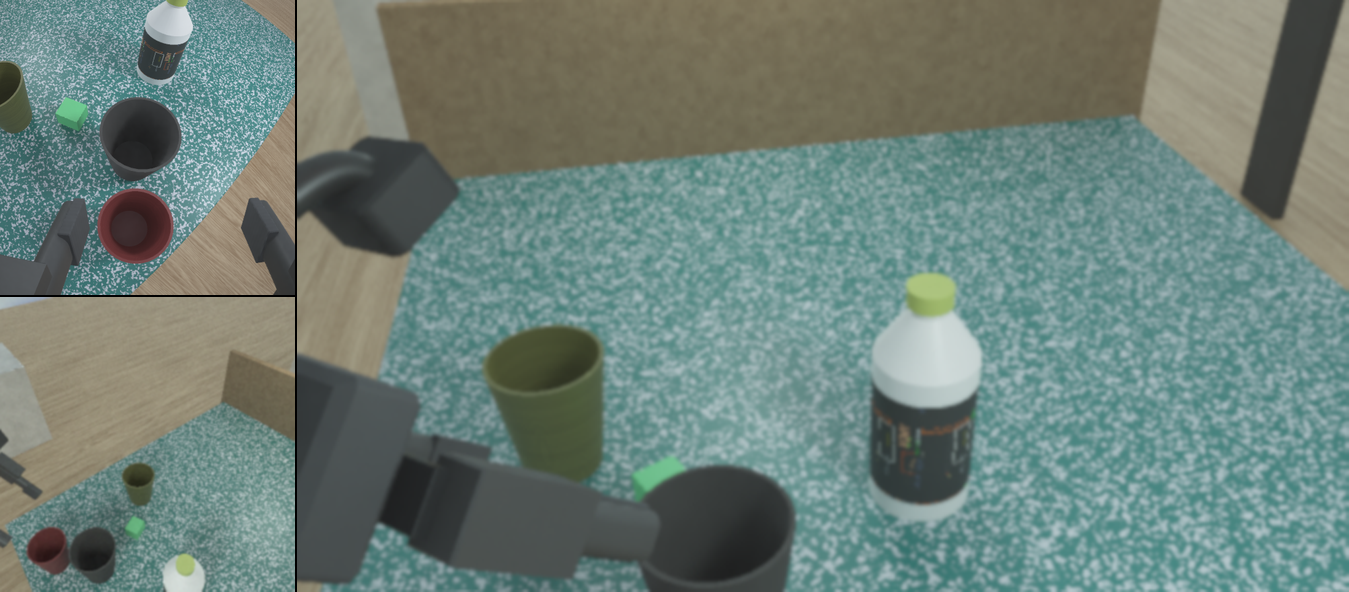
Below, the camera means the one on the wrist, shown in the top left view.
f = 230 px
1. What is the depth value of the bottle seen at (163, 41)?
~30.4 centimeters
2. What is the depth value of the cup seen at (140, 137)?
~33.7 centimeters
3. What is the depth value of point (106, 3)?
~47.2 centimeters
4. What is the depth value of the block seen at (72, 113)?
~32.1 centimeters
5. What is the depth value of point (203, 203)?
~33.3 centimeters
